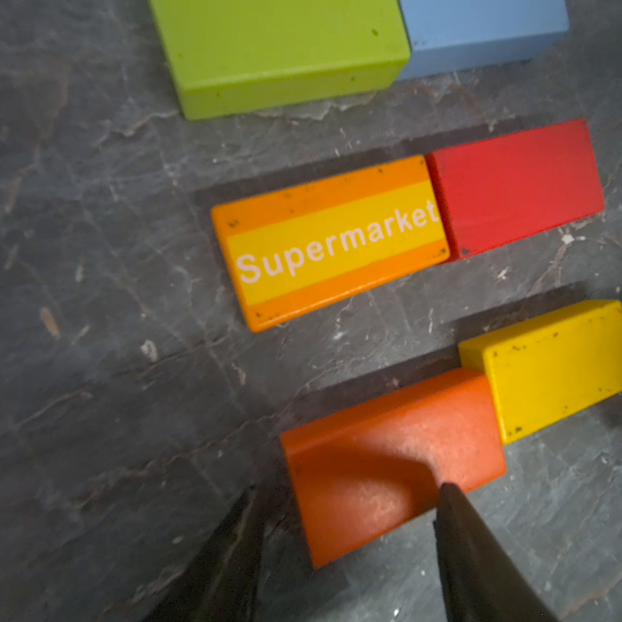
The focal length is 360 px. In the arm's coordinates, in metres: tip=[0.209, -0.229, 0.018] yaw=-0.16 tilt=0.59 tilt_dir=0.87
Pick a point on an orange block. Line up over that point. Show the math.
Orange block: at (390, 463)
Where the gripper would land: (347, 510)
Error right in the picture: about 0.009 m
Error up in the picture: about 0.013 m
Picture right, in the arm's axes = (cos(yaw), sin(yaw)) = (cos(-0.16), sin(-0.16)) = (0.987, -0.159)
Picture up, in the arm's axes = (-sin(yaw), cos(yaw)) = (0.159, 0.987)
Move = error right * picture right + error up * picture up = 0.009 * (0.987, -0.159) + 0.013 * (0.159, 0.987) = (0.011, 0.011) m
New position = tip + move = (0.209, -0.229) + (0.011, 0.011) = (0.220, -0.218) m
Distance to move = sqrt(0.011^2 + 0.011^2) = 0.016 m
Lined up already (within 0.02 m)? 0.016 < 0.02, so yes
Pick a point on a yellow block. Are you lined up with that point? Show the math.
Yellow block: at (549, 371)
Where the gripper would land: (347, 510)
Error right in the picture: about 0.065 m
Error up in the picture: about 0.033 m
Picture right, in the arm's axes = (cos(yaw), sin(yaw)) = (cos(-0.16), sin(-0.16)) = (0.987, -0.159)
Picture up, in the arm's axes = (-sin(yaw), cos(yaw)) = (0.159, 0.987)
Move = error right * picture right + error up * picture up = 0.065 * (0.987, -0.159) + 0.033 * (0.159, 0.987) = (0.069, 0.022) m
New position = tip + move = (0.209, -0.229) + (0.069, 0.022) = (0.278, -0.207) m
Distance to move = sqrt(0.069^2 + 0.022^2) = 0.072 m
Lined up (within 0.02 m)? 0.072 >= 0.02, so no
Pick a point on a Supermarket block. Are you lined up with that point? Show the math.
Supermarket block: at (329, 242)
Where the gripper would land: (347, 510)
Error right in the picture: about -0.008 m
Error up in the picture: about 0.066 m
Picture right, in the arm's axes = (cos(yaw), sin(yaw)) = (cos(-0.16), sin(-0.16)) = (0.987, -0.159)
Picture up, in the arm's axes = (-sin(yaw), cos(yaw)) = (0.159, 0.987)
Move = error right * picture right + error up * picture up = -0.008 * (0.987, -0.159) + 0.066 * (0.159, 0.987) = (0.003, 0.066) m
New position = tip + move = (0.209, -0.229) + (0.003, 0.066) = (0.212, -0.163) m
Distance to move = sqrt(0.003^2 + 0.066^2) = 0.066 m
Lined up (within 0.02 m)? 0.066 >= 0.02, so no
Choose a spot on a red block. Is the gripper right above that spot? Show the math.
Red block: at (518, 188)
Where the gripper would land: (347, 510)
Error right in the picture: about 0.052 m
Error up in the picture: about 0.084 m
Picture right, in the arm's axes = (cos(yaw), sin(yaw)) = (cos(-0.16), sin(-0.16)) = (0.987, -0.159)
Picture up, in the arm's axes = (-sin(yaw), cos(yaw)) = (0.159, 0.987)
Move = error right * picture right + error up * picture up = 0.052 * (0.987, -0.159) + 0.084 * (0.159, 0.987) = (0.065, 0.075) m
New position = tip + move = (0.209, -0.229) + (0.065, 0.075) = (0.274, -0.154) m
Distance to move = sqrt(0.065^2 + 0.075^2) = 0.099 m
Lined up (within 0.02 m)? 0.099 >= 0.02, so no
